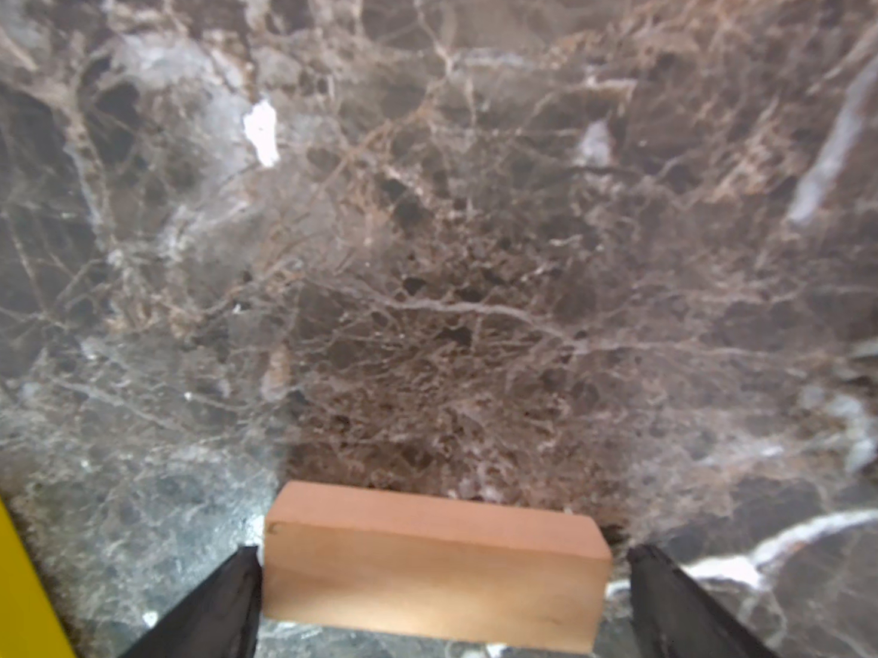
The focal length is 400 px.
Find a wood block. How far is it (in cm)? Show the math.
Position in the image: (375, 560)
Edges: (264, 548), (605, 586)
Apparent size = √((605 − 264)² + (586 − 548)²) = 343 px
True size ≈ 7.2 cm
Distance from the camera = focal length × true size ÷ apparent size = 400 × 7.2 ÷ 343 = 8.4 cm
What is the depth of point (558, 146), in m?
0.082
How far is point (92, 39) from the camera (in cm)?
7.9
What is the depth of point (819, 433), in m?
0.095
